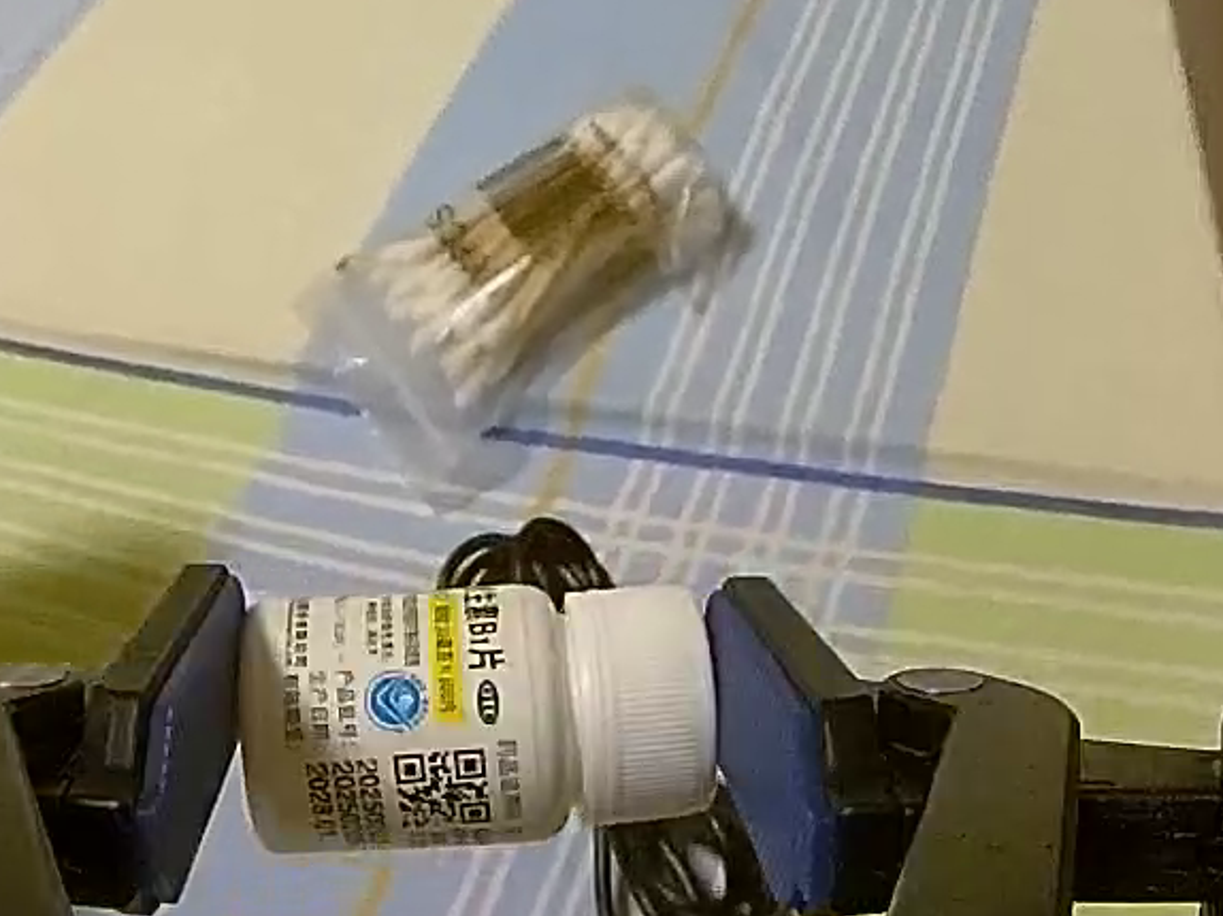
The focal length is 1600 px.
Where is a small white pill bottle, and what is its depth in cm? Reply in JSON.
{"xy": [427, 721], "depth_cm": 13.3}
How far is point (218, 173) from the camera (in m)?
0.429
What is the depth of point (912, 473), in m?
0.308
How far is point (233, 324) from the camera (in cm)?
38.7
